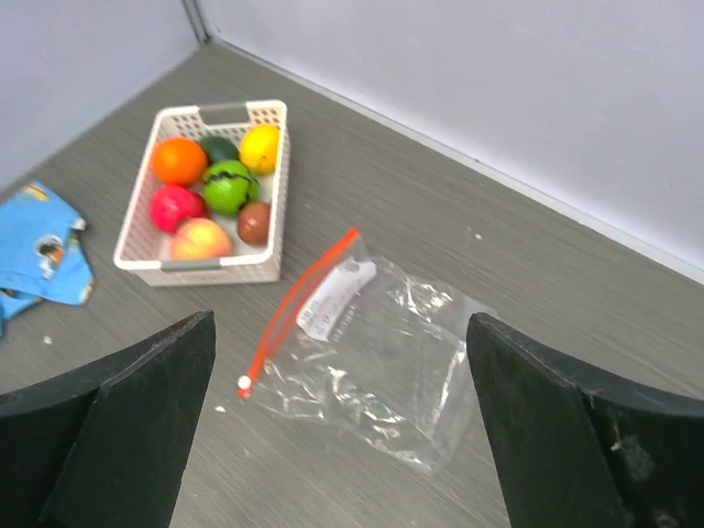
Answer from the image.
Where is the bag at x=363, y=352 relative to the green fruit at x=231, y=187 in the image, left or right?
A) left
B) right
B) right
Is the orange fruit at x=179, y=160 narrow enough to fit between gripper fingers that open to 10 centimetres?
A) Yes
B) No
A) Yes
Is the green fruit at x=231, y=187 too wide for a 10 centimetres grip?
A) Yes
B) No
B) No
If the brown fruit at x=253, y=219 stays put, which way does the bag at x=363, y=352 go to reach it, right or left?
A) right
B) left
B) left
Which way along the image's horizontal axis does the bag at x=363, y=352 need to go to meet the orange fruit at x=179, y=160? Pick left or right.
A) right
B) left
B) left
